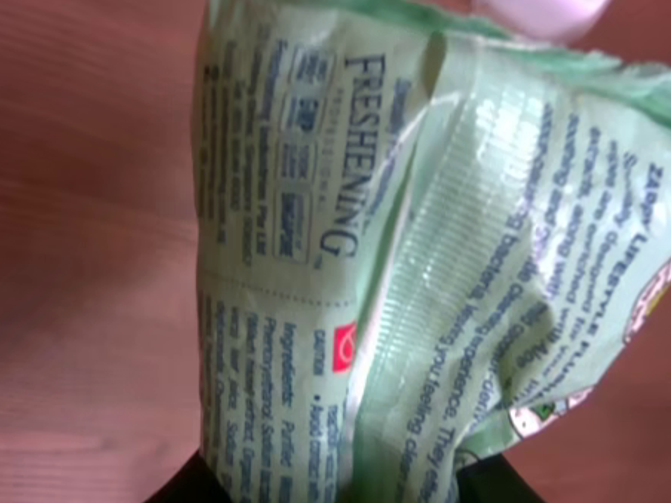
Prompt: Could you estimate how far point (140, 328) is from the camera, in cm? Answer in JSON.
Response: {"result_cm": 33.6}

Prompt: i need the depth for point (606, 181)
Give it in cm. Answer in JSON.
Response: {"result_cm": 6.4}

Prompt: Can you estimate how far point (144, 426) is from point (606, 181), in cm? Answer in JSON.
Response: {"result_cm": 36.0}

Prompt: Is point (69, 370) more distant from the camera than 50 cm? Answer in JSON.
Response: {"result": false}

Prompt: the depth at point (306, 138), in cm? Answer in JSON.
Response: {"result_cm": 6.1}

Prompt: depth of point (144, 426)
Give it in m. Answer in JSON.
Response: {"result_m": 0.349}

